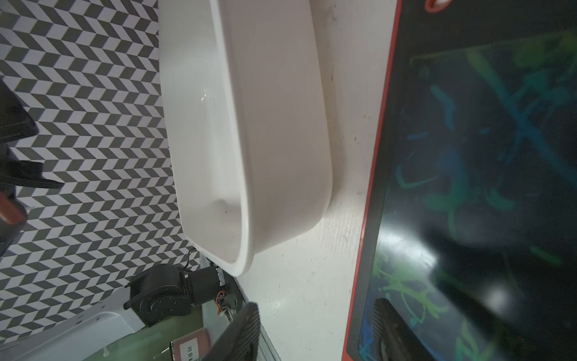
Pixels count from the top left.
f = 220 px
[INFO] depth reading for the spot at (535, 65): 0.06 metres
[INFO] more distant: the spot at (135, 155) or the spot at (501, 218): the spot at (135, 155)
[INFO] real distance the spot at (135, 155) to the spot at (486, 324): 0.72 metres
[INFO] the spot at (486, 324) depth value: 0.08 metres
